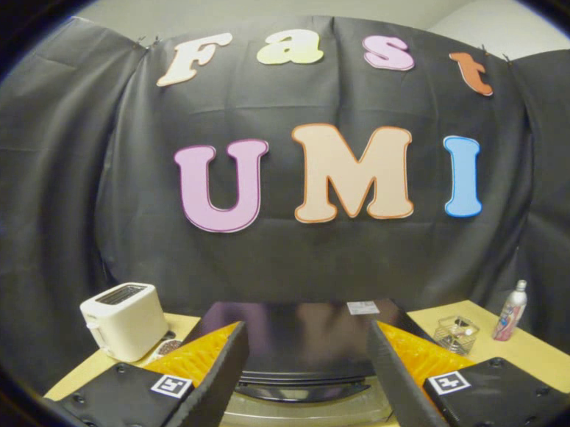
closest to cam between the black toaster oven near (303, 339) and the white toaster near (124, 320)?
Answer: the black toaster oven
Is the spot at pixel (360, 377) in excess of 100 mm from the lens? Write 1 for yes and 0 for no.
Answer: 1
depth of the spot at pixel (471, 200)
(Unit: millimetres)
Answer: around 647 mm
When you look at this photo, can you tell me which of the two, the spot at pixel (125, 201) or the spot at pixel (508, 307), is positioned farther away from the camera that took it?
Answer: the spot at pixel (125, 201)
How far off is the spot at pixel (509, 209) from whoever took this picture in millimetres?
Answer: around 632 mm
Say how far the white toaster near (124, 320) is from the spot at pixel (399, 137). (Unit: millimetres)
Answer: around 926 mm
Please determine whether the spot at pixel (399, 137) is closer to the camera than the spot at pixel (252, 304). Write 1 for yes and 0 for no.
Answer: 0
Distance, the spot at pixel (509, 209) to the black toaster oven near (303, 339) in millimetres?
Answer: around 942 mm
